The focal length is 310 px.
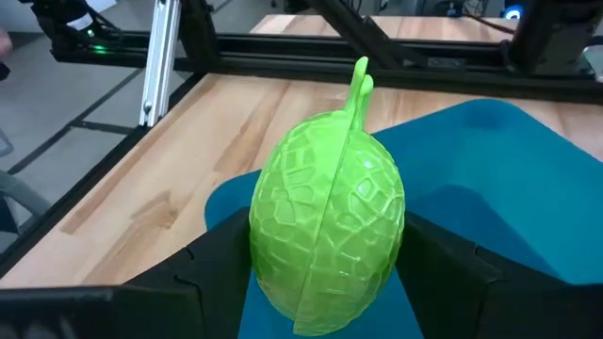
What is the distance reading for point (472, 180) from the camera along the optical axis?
0.21 m

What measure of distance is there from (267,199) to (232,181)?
0.08m

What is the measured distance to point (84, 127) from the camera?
5.920ft

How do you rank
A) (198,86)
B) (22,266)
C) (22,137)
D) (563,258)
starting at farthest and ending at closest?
(22,137) > (198,86) > (22,266) > (563,258)

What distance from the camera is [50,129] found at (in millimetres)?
1820

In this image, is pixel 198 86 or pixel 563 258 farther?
pixel 198 86

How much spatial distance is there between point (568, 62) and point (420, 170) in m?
0.18

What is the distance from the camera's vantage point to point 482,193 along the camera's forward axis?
21.0 centimetres

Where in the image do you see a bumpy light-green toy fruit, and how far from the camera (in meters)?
(330, 217), 0.078 meters

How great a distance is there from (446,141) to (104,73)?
8.679 feet

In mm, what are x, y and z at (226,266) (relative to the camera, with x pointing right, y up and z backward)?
(-17, -23, -72)

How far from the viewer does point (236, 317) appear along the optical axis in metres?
0.08

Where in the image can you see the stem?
(360,75)

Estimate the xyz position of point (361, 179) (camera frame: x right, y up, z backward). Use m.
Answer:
(0.016, -0.003, -0.081)

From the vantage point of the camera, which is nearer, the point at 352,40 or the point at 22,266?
the point at 22,266

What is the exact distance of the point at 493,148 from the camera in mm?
192

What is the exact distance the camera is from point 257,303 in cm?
17.7

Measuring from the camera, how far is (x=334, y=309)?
0.283 feet

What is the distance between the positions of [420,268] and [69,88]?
8.912 feet
